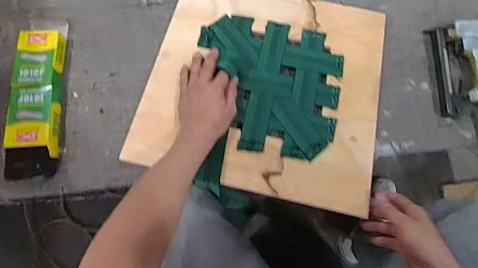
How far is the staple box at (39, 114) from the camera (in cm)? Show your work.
Opposite edges: (37, 30), (30, 177)
True size ≈ 27.4 cm
Size in the image = √((37 − 30)² + (177 − 30)²) = 147 px
Focal length ≈ 350 px
Distance = focal length × true size ÷ size in the image = 350 × 27.4 ÷ 147 = 65.2 cm
